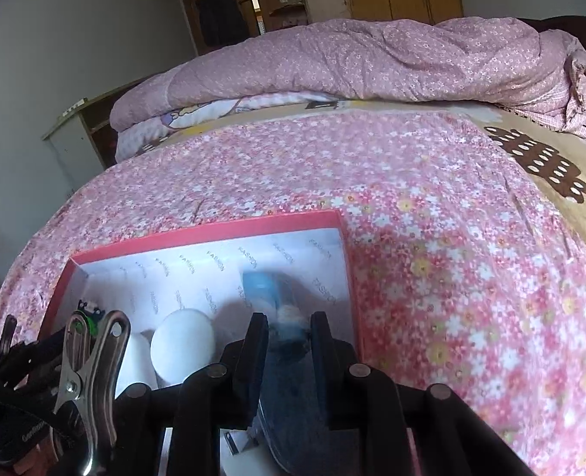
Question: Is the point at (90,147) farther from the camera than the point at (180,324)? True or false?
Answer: true

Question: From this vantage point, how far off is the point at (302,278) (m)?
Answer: 0.176 m

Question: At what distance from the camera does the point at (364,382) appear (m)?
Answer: 0.069 m

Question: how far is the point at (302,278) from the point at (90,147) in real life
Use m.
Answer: 1.474 m

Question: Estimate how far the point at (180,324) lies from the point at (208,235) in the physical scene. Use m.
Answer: 0.084 m

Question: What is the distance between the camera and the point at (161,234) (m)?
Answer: 0.195 m

